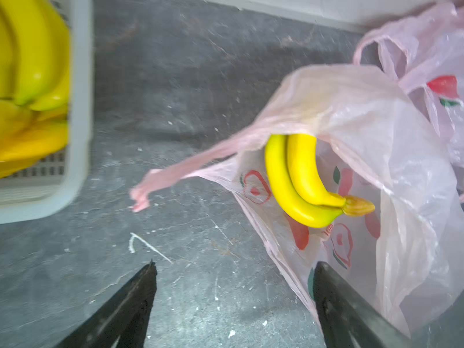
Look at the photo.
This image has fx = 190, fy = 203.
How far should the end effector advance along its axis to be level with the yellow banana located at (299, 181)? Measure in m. 0.153 m.
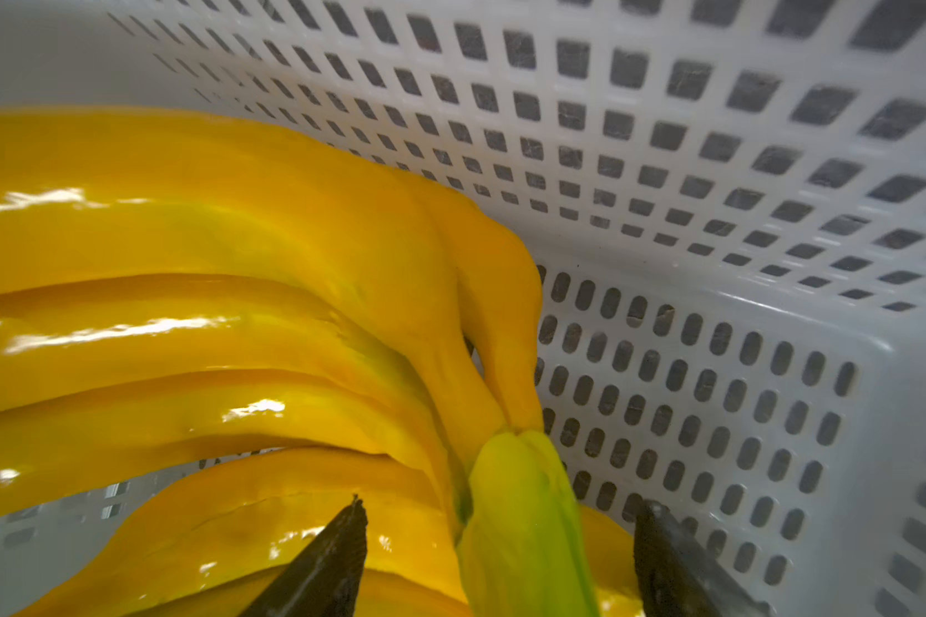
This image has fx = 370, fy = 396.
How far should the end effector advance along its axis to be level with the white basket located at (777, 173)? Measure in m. 0.020 m.
